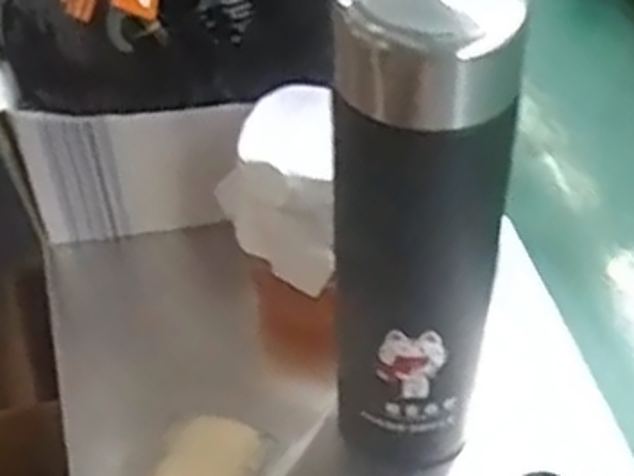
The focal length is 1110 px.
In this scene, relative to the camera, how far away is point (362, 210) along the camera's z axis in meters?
0.398

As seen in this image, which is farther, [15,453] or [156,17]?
[15,453]

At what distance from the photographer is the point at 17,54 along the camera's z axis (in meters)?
0.556

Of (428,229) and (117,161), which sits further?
(117,161)

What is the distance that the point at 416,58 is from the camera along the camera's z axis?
0.336 meters

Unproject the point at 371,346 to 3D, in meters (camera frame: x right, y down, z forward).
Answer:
(0.021, 0.042, 0.430)

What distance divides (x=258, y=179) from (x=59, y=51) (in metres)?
0.141

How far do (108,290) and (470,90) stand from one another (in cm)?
30.3

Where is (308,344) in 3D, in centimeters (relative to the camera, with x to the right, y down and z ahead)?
(-0.4, 5.3, 55.4)

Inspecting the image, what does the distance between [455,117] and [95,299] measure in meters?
0.300

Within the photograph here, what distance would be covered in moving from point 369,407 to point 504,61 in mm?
169

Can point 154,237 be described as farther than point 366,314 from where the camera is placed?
Yes

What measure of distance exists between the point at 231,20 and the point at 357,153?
0.173 meters

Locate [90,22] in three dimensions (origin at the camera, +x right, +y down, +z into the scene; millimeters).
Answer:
(-106, -101, 540)

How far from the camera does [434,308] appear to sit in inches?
16.19

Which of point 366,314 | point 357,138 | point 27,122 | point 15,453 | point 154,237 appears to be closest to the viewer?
point 357,138

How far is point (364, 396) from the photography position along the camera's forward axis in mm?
455

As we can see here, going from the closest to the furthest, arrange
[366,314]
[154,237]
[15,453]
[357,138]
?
1. [357,138]
2. [366,314]
3. [154,237]
4. [15,453]

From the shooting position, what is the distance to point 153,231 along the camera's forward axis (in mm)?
585

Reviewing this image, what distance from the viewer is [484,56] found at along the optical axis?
344 millimetres

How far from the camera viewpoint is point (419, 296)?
0.409 metres

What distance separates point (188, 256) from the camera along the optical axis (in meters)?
0.588

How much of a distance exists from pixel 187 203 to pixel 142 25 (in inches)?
3.61
